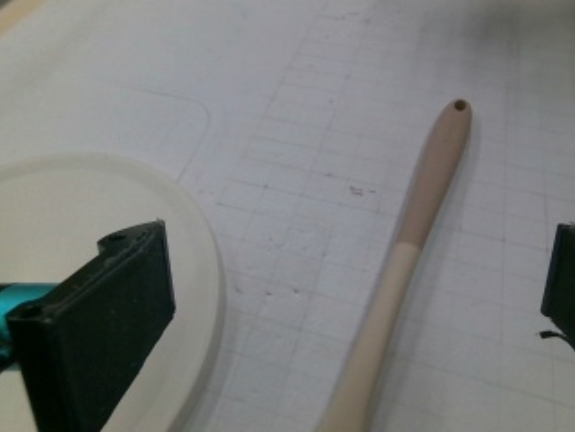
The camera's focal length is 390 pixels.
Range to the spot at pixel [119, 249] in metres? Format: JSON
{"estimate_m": 0.080}
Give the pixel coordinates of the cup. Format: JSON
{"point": null}
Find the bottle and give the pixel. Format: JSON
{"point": null}
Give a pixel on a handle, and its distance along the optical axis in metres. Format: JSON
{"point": [414, 234], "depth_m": 0.204}
